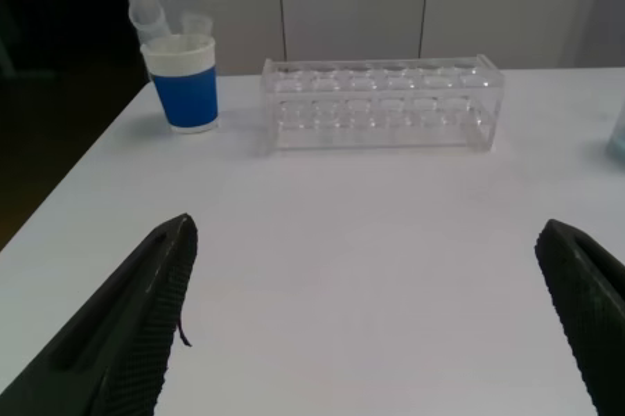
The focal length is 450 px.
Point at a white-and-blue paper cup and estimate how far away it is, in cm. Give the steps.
Position in the image: (180, 54)
Edge pixels: (177, 35), (182, 131)
Size in the image = √((182 - 177)² + (131 - 35)²) = 96 px
True size ≈ 10.1 cm
Distance = focal length × true size / size in the image = 450 × 10.1 / 96 = 47.3 cm
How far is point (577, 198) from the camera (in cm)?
39.7
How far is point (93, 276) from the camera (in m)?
0.33
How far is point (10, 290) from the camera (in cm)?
32.4
